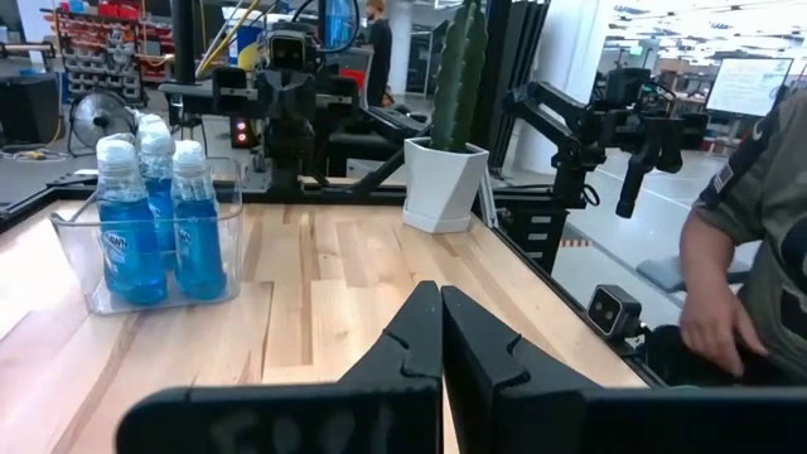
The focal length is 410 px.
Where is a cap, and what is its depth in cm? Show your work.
Location: (189, 157)
Endpoints: (189, 140), (189, 172)
Apparent size = 172 - 140 = 32 px
Physical size ≈ 3.2 cm
Depth = focal length * physical size / apparent size = 410 * 3.2 / 32 = 41.0 cm
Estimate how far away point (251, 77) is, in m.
0.541
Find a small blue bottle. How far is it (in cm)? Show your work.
Location: (199, 266)
Endpoints: (193, 142), (203, 299)
Apparent size = sqrt((203 - 193)^2 + (299 - 142)^2) = 157 px
Physical size ≈ 16.2 cm
Depth = focal length * physical size / apparent size = 410 * 16.2 / 157 = 42.3 cm
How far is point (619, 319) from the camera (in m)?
0.444
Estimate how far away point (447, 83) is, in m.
0.639
